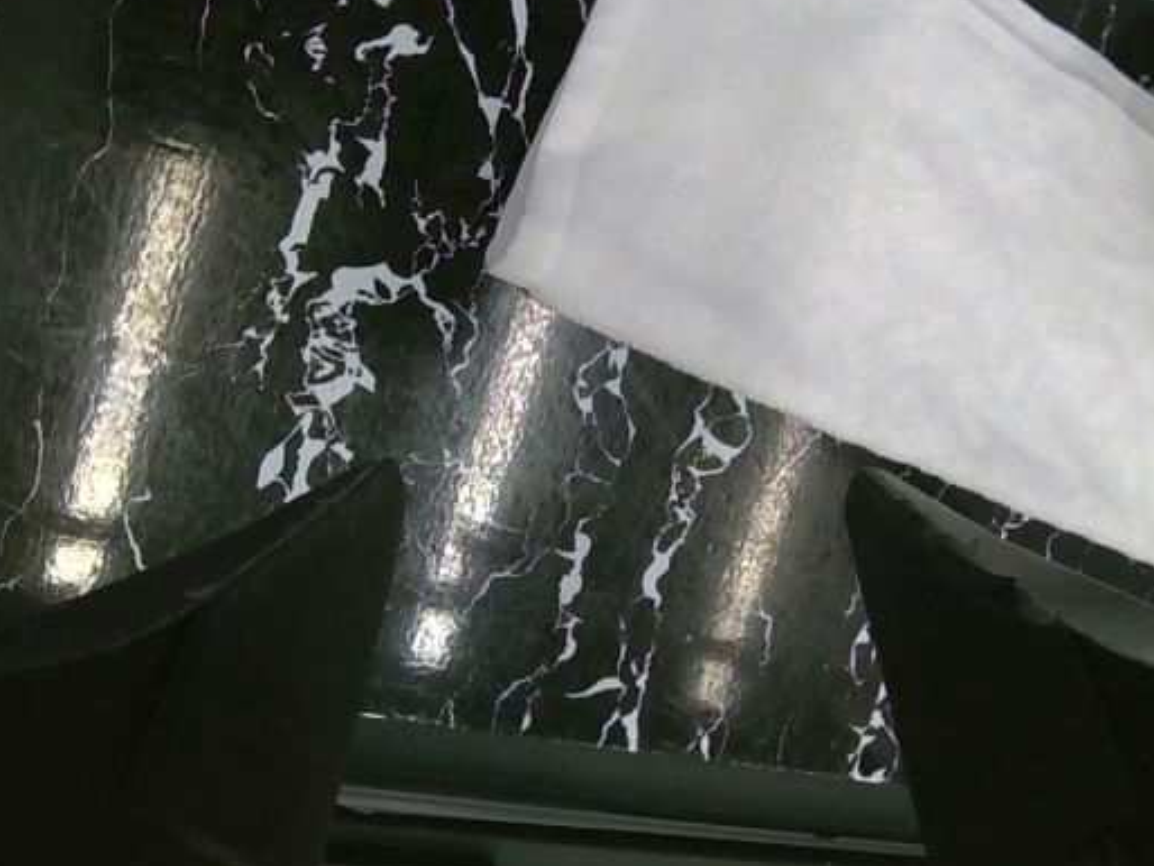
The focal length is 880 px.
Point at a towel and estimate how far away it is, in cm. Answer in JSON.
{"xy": [829, 178], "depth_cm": 32.2}
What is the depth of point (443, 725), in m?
0.33
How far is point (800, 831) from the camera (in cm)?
39.9
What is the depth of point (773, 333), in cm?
32.4
